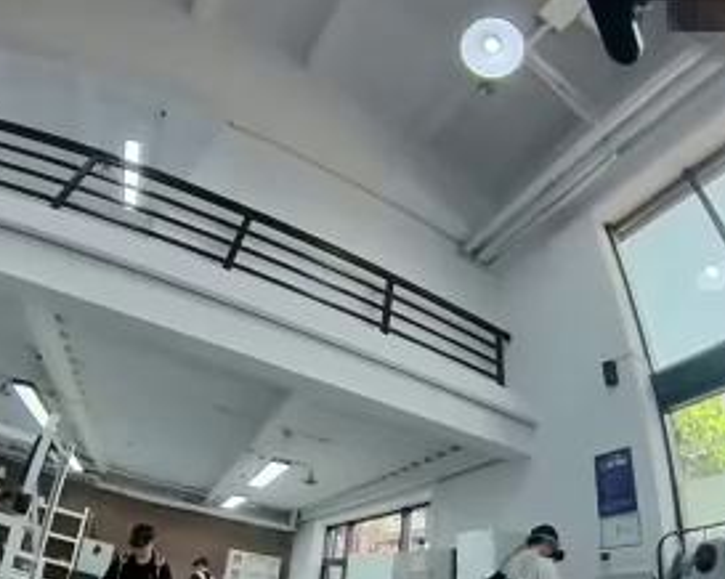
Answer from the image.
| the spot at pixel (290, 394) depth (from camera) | 283.9 cm |
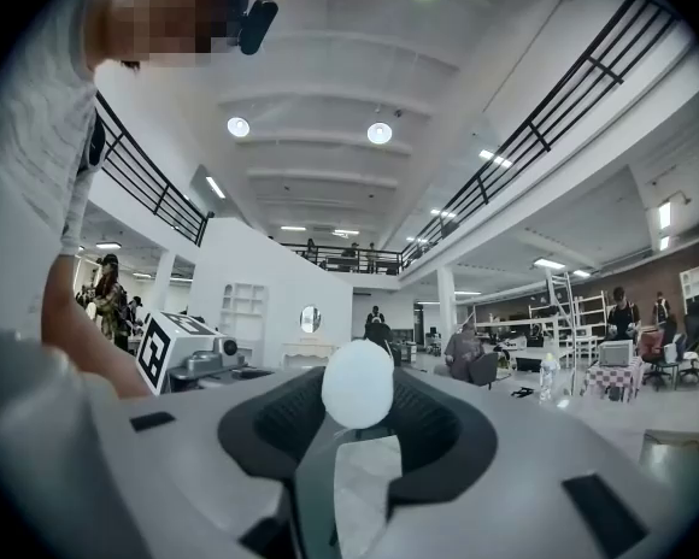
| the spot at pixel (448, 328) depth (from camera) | 298.1 cm |
